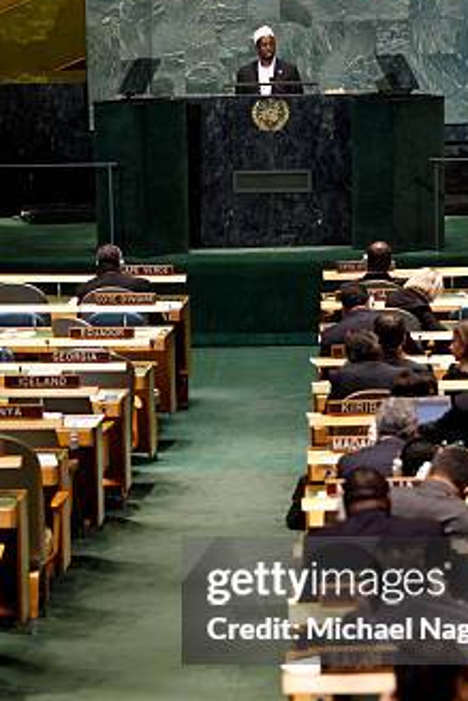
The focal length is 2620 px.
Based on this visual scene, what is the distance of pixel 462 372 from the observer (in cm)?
1312

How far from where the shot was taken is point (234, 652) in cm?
1108

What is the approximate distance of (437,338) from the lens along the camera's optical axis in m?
15.0

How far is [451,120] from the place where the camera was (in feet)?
69.5

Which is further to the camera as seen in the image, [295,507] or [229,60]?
[229,60]

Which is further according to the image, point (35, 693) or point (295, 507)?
point (295, 507)

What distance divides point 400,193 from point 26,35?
284 inches

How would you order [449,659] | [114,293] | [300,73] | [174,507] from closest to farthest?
1. [449,659]
2. [174,507]
3. [114,293]
4. [300,73]

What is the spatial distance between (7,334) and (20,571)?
168 inches

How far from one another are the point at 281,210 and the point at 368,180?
0.79 metres

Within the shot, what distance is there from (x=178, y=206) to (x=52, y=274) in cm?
106

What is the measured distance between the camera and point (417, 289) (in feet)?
51.0

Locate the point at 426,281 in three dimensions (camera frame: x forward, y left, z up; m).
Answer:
(15.71, -1.15, 0.42)

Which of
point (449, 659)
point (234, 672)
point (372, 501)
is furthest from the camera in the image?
point (234, 672)

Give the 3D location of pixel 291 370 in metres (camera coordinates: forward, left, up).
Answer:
(18.06, -0.40, -0.14)

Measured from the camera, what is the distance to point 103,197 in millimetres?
19505

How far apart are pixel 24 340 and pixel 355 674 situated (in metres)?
7.47

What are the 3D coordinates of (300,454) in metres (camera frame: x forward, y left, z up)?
(15.17, -0.38, -0.60)

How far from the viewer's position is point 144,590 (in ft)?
40.1

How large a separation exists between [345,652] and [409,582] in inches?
27.7

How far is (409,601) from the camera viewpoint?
805 centimetres

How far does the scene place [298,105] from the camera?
63.4ft

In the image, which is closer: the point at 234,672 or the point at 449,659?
the point at 449,659
